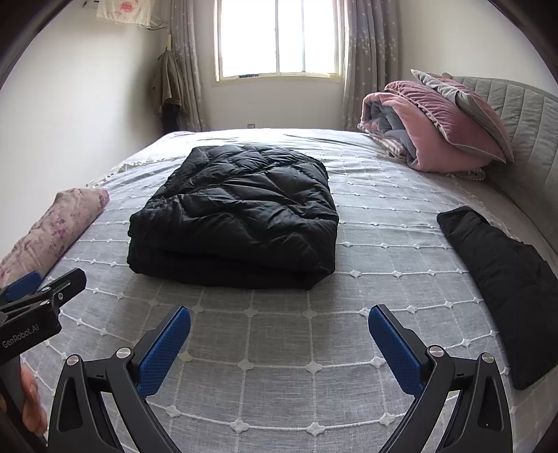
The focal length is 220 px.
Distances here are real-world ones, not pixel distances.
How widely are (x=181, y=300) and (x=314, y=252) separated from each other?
18.5 centimetres

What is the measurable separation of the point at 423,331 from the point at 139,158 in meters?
1.269

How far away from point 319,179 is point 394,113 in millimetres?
754

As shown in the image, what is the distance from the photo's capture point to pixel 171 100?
1.614 metres

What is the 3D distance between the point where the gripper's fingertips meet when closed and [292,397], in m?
0.117

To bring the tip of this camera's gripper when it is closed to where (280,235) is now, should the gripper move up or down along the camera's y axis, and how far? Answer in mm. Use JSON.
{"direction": "up", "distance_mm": 47}

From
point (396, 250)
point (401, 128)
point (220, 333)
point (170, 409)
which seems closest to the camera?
point (170, 409)

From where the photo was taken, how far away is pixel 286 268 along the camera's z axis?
0.258 metres

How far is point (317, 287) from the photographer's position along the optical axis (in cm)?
27.7

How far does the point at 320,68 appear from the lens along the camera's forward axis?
1830 millimetres

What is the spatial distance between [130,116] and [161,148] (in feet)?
3.476

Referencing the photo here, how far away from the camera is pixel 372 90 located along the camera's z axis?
1.710 meters

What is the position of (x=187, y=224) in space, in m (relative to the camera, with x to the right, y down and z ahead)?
(-0.118, -0.026, 0.253)

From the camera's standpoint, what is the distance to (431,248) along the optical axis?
13.10 inches

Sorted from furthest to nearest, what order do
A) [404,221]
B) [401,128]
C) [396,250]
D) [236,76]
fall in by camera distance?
[236,76]
[401,128]
[404,221]
[396,250]

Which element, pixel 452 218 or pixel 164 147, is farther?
pixel 164 147

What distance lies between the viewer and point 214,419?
0.479 feet

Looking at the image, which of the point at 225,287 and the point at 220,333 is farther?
the point at 225,287

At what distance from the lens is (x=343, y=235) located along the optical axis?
1.197 feet

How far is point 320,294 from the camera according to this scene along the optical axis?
26.7cm

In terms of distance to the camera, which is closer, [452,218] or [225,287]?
[225,287]

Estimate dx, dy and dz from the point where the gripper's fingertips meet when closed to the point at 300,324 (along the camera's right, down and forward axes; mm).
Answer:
(21, 56, 105)

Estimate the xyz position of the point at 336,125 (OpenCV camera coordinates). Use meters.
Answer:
(0.656, -1.397, 2.172)

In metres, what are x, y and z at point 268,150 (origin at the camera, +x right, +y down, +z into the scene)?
(-0.027, -0.204, 0.430)

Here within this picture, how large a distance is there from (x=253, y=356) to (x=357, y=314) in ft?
0.434

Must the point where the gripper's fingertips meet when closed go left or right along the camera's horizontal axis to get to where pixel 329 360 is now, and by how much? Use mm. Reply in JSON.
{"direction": "right", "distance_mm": 50}

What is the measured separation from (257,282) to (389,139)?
0.943m
